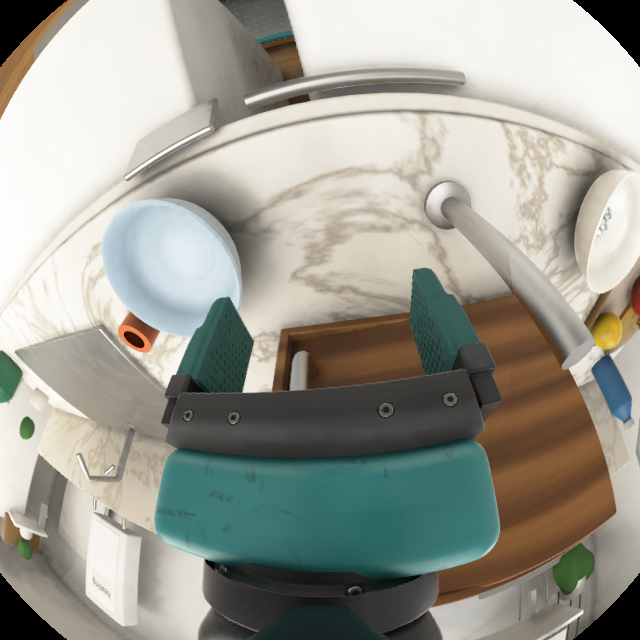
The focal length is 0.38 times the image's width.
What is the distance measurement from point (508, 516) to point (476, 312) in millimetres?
203

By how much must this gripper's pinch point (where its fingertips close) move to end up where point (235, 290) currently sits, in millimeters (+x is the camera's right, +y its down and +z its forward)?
(-73, -19, 68)

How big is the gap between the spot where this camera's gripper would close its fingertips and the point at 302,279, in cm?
10.9

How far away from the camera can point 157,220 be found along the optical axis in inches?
6.67

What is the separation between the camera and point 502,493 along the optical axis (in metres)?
0.111

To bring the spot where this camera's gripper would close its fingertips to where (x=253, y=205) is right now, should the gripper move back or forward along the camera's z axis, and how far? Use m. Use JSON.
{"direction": "forward", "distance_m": 0.049}

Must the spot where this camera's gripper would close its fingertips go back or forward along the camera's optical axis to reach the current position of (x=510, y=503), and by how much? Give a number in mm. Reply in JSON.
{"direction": "back", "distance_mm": 29}

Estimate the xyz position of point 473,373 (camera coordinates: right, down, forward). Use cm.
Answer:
(4.9, 1.7, 6.6)

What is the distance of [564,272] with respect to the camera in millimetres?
206

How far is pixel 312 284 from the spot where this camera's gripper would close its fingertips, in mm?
111

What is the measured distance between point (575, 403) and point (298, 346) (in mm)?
296

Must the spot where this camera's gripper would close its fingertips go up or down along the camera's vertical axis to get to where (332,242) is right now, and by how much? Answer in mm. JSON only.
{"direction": "up", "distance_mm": 61}

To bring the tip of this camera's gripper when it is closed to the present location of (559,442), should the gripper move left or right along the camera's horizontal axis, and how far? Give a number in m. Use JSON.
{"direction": "right", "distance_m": 0.192}

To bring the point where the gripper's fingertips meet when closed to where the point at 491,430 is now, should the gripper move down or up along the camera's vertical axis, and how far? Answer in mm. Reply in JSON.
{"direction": "down", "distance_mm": 93}

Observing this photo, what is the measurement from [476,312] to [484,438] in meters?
0.139

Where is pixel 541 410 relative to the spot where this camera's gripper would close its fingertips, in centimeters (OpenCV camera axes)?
(18.6, 8.2, 0.7)

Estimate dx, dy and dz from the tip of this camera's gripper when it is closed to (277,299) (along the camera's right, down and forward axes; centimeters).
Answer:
(-4.6, -1.6, 12.0)

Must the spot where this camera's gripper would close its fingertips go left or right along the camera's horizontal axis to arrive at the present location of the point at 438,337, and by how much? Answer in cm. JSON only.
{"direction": "right", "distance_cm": 4.3}

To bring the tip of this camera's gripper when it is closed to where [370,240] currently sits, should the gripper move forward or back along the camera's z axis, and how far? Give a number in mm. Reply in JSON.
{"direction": "forward", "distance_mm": 72}

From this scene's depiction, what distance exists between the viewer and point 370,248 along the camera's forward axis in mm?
209
